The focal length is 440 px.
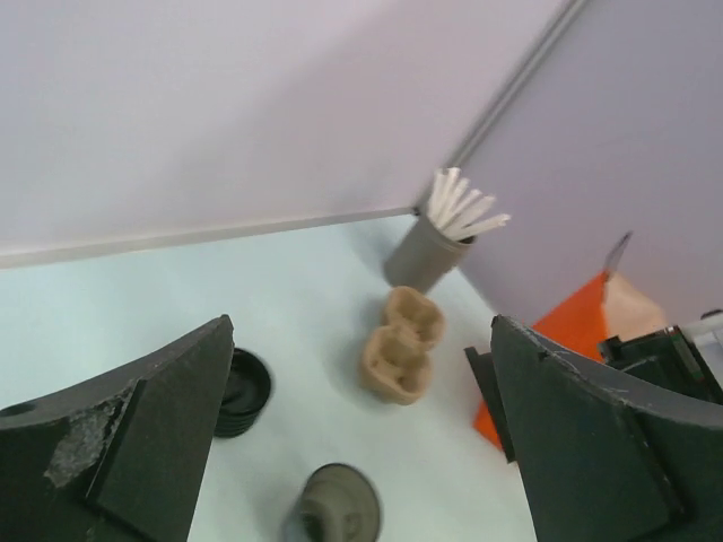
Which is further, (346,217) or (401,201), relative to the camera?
(401,201)

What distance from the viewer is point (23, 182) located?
471 millimetres

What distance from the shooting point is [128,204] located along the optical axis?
1.897 ft

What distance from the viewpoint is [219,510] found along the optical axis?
45.7 cm

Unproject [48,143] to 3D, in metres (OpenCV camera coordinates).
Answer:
(-0.330, -0.136, 0.454)

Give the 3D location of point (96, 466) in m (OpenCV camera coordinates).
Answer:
(-0.045, 0.033, 0.074)

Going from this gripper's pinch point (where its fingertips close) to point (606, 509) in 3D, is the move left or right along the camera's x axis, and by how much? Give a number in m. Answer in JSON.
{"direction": "right", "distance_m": 0.045}

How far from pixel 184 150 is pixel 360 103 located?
28.2 cm

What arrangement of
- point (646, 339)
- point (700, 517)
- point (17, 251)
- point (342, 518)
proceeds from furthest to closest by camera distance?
point (17, 251), point (342, 518), point (646, 339), point (700, 517)

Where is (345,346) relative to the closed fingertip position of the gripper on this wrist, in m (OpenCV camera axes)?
(-0.030, 0.094, 0.538)

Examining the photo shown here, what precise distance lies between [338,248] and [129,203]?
36.9cm

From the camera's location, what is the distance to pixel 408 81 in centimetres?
72.3

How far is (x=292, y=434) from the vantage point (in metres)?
0.551

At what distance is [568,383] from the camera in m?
0.092

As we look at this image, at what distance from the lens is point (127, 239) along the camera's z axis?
62.0cm

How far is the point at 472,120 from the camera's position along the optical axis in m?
0.951

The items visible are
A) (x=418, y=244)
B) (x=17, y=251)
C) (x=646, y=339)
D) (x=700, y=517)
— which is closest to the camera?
(x=700, y=517)

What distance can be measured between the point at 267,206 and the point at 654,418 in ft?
2.431

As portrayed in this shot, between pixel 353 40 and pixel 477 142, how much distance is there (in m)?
0.488

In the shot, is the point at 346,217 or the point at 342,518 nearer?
the point at 342,518

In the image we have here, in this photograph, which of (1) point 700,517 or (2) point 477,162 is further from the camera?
(2) point 477,162

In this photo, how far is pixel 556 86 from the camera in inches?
33.83

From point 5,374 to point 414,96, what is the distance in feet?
2.258

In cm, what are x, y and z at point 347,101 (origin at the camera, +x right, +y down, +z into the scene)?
(-2.7, -26.5, 67.2)

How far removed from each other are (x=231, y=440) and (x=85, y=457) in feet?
1.576

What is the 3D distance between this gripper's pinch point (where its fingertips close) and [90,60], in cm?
43.3

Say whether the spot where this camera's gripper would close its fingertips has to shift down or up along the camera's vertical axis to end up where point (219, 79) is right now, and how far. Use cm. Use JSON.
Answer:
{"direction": "up", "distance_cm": 24.6}
